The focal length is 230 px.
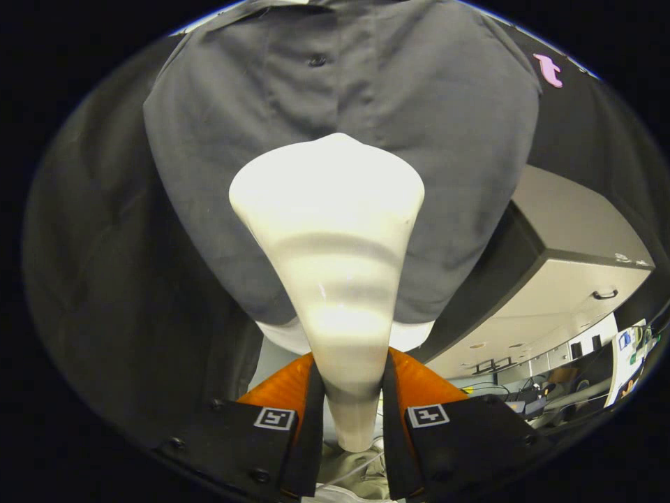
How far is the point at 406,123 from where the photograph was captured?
169mm

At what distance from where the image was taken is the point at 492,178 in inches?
7.25

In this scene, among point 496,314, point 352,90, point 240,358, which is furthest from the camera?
point 240,358

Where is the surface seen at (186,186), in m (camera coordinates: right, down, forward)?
(-0.176, -0.089, 0.218)

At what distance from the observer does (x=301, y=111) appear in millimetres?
170

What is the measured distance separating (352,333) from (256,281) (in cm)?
27.0

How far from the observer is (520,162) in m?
0.16

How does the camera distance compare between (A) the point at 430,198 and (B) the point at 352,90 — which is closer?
(B) the point at 352,90

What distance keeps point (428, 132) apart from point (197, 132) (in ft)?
0.76

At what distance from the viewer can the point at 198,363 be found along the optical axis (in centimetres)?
86.9

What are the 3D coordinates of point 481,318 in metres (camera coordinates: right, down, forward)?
(0.237, 0.124, 0.303)

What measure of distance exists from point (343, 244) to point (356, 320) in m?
0.04

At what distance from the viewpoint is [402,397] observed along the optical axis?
7.9cm

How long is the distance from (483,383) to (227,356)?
155.7 cm

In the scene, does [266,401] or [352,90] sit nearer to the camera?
[266,401]

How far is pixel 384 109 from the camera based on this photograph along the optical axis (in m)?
0.16

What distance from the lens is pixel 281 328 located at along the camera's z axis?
16.99 inches
